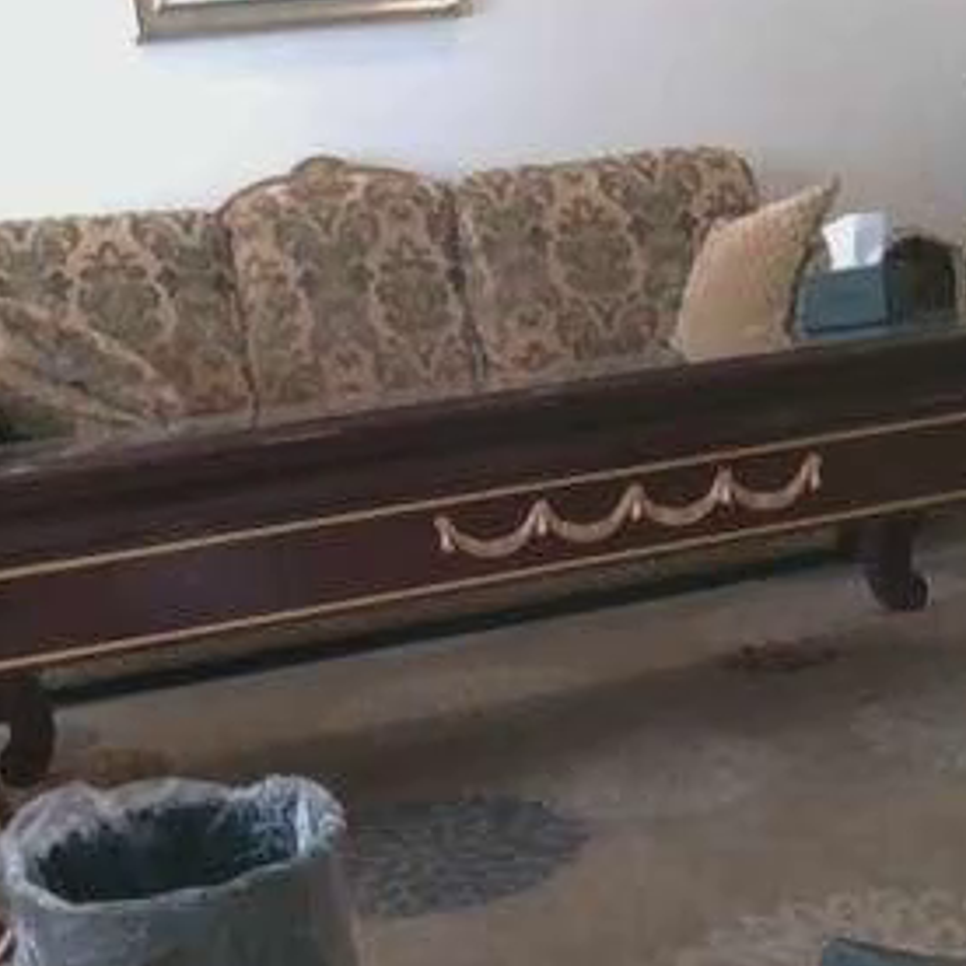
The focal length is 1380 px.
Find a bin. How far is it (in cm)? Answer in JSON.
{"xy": [169, 915], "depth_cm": 79.8}
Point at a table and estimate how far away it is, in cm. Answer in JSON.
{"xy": [537, 495], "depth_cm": 142.5}
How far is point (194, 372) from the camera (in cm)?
292.4
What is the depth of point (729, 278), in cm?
290.5
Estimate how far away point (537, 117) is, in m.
3.327
